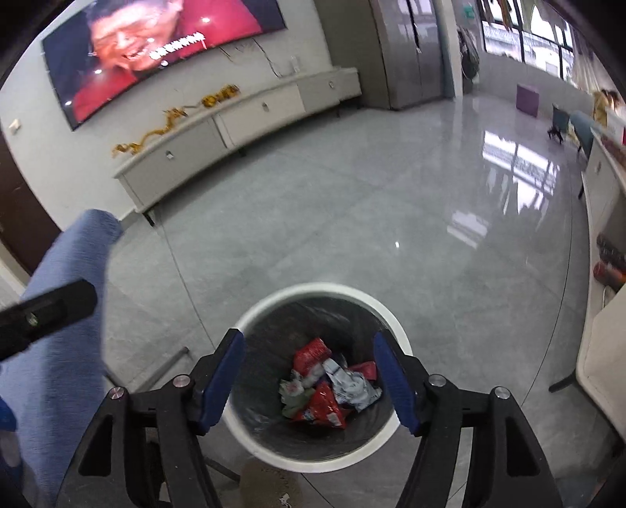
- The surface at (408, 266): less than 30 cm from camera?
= nope
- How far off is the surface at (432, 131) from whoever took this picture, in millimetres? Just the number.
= 1180
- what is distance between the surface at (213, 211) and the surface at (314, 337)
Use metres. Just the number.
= 0.901
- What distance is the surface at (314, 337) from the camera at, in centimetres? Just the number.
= 41.1
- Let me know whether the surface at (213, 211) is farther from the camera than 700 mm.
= yep
